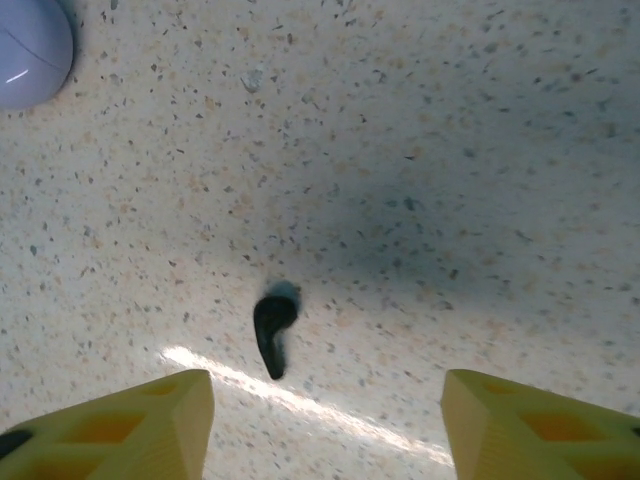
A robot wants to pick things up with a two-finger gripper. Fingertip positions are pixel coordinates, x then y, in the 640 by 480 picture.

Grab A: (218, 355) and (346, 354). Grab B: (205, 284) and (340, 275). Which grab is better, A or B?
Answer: A

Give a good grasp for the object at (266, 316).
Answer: [[227, 341], [337, 326]]

